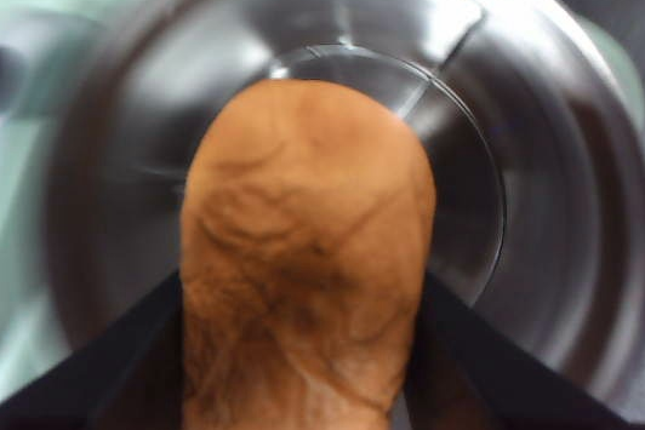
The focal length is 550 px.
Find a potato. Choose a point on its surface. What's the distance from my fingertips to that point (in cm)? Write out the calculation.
Where the fingertips would meet: pixel (295, 276), depth ~ 12.3 cm
Potato: pixel (306, 257), depth ~ 8.8 cm
Ahead = object depth - fingertip depth = 8.8 - 12.3 = -3.5 cm
Right of the fingertips ~ 0.1 cm
Down from the fingertips ~ -1.1 cm
Distance = sqrt(ahead**2 + right**2 + down**2) = sqrt((-3.5)**2 + 0.1**2 + (-1.1)**2) = 3.7 cm
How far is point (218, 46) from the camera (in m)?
0.159
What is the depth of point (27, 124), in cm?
17.3
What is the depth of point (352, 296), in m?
0.087
